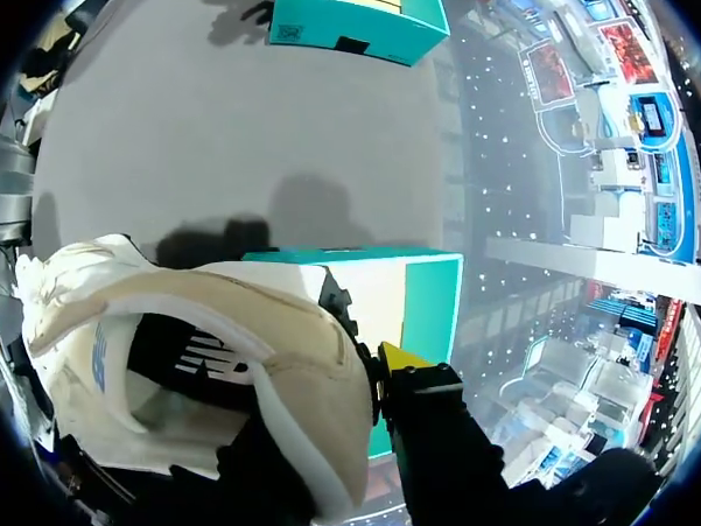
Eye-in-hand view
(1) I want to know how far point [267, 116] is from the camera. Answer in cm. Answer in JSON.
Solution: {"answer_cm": 34.2}
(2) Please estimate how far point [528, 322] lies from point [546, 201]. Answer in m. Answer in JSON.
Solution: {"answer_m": 0.405}
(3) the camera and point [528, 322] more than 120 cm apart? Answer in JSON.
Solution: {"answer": false}
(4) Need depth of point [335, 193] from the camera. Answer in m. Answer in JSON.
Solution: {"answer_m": 0.399}
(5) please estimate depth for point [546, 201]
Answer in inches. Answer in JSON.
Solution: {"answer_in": 23.5}
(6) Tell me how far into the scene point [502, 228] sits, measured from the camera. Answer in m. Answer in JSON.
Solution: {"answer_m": 0.534}
